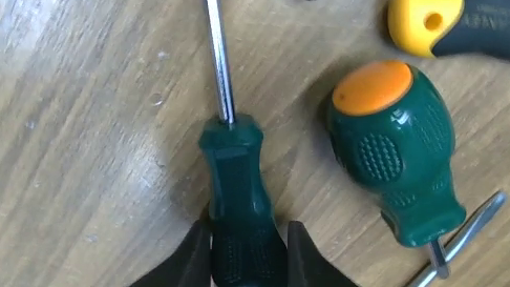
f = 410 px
Measured horizontally, which is nearer the right border of the photo: the green screwdriver @ (388,118) or the green-handled screwdriver @ (249,252)?
the green screwdriver

Scanning the photo from top to bottom, which of the green screwdriver @ (388,118) or the green-handled screwdriver @ (249,252) would you reach first?
the green screwdriver

If this photo were rotated 180 degrees, would the green-handled screwdriver @ (249,252) end up to the right or left of the green screwdriver @ (388,118)?
right

